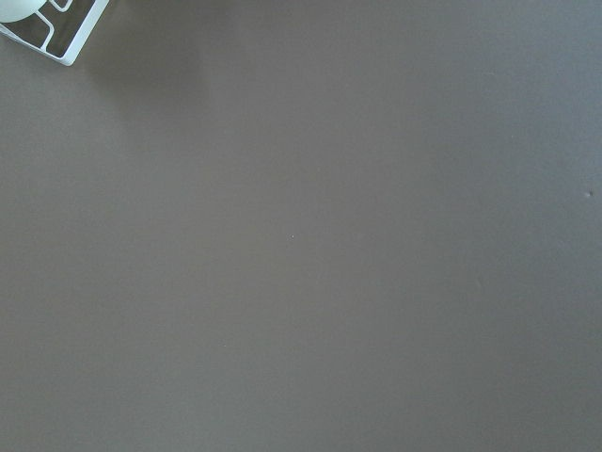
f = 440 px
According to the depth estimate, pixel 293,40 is 40.8 centimeters from the camera.
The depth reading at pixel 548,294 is 37.0 centimeters.
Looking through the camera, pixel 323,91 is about 40.1 centimeters away.
